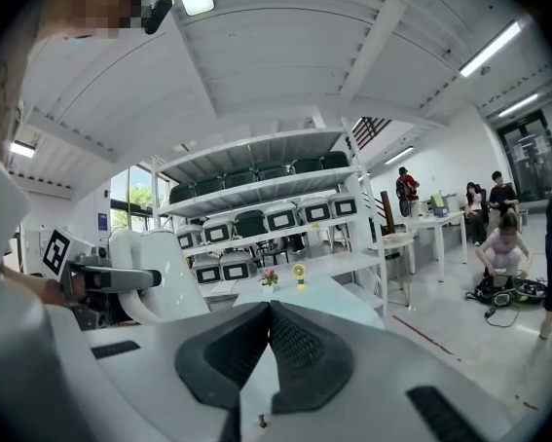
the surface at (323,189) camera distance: 1.79 m
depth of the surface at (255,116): 1.87 m
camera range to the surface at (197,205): 1.37 m
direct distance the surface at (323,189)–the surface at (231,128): 1.62 m
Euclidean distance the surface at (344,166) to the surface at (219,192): 1.20 m
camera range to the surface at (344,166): 1.36 m
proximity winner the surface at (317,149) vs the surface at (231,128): The surface at (317,149)
